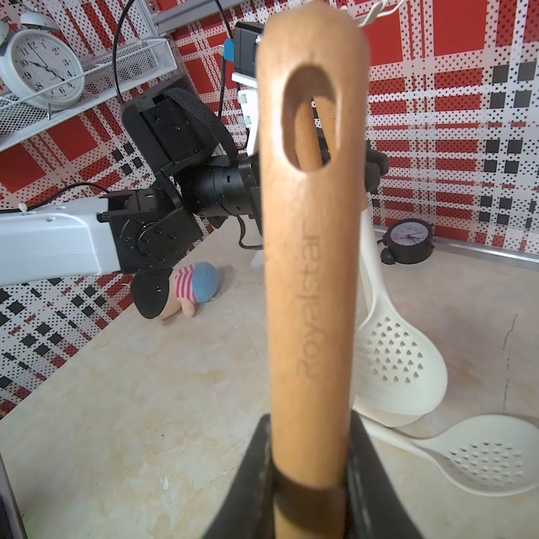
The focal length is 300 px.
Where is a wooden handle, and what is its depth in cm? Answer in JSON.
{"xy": [310, 201], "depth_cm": 5.4}
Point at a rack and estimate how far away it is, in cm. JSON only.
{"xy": [14, 120], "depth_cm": 51.1}
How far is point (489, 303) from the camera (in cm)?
48.4
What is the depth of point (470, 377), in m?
0.41
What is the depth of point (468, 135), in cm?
49.7
